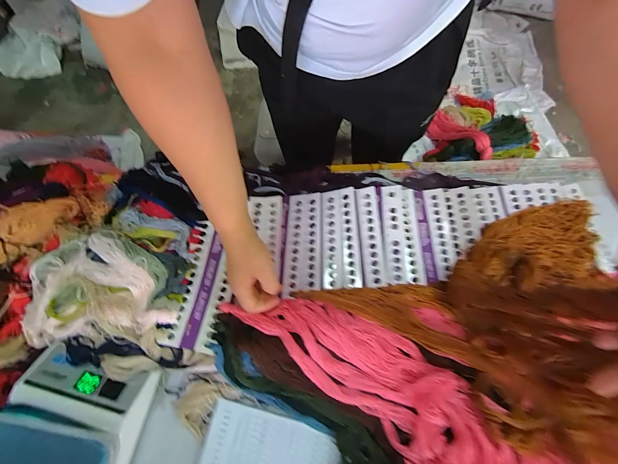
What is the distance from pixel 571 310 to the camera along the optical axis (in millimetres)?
248

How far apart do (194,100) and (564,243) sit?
1.948ft

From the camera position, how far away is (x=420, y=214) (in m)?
0.469

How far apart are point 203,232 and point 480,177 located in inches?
20.58

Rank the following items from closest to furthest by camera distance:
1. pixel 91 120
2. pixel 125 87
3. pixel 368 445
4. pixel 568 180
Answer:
pixel 125 87, pixel 368 445, pixel 568 180, pixel 91 120

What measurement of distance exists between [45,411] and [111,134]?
1335mm

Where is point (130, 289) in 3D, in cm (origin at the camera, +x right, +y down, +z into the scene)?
(-27.5, 8.9, 42.5)

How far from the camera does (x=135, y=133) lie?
133.6cm

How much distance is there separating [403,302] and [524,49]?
1571mm

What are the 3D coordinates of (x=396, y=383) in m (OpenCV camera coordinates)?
(0.119, 0.205, 0.375)

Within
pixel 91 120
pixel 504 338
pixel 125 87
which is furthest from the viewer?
pixel 91 120

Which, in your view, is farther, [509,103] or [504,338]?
[509,103]

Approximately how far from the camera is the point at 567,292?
0.860ft

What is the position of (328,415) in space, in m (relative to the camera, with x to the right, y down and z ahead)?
(0.029, 0.276, 0.417)

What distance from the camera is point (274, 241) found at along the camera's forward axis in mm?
454

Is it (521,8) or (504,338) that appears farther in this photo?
(521,8)

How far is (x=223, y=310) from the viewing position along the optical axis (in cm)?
41.9

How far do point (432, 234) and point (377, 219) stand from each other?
0.103 meters

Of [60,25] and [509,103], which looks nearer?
[509,103]

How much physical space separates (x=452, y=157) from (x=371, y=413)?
1.017 metres

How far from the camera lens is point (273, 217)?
46.3cm

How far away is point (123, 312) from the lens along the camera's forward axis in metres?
0.409

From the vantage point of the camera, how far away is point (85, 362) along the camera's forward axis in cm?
43.4
